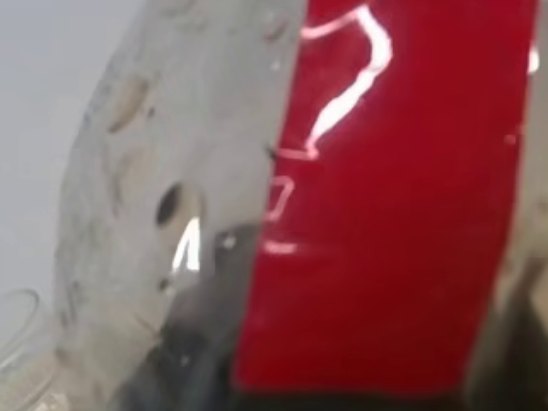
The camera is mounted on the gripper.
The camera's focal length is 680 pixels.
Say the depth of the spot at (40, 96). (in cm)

57.5 cm

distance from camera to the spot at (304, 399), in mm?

101 mm

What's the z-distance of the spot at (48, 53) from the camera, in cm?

57.3 cm

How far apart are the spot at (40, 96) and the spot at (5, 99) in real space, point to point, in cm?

2.8 cm

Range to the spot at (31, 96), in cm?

57.1 cm

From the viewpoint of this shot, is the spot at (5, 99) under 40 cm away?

No

